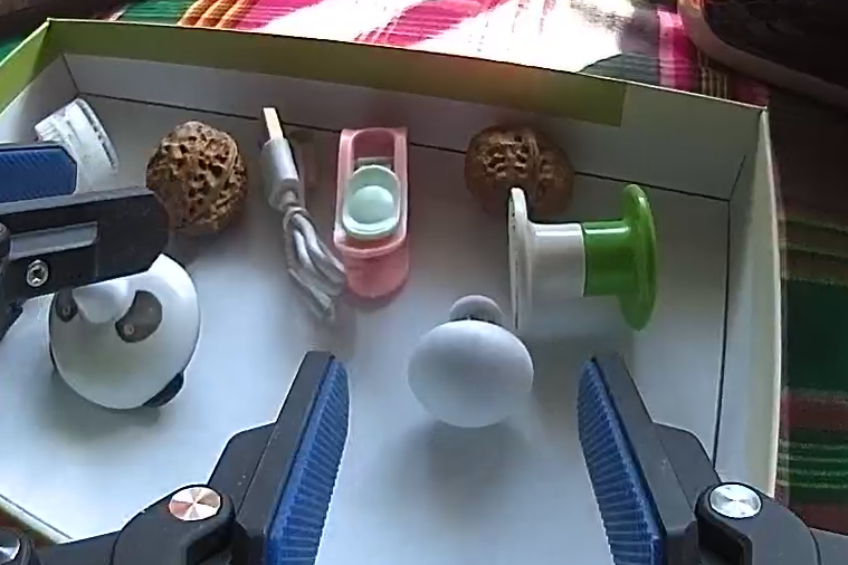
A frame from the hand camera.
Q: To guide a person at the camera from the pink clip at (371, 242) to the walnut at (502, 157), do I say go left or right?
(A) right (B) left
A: (A) right
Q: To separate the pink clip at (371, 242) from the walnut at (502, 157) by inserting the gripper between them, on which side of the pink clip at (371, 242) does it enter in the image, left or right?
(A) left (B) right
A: (B) right
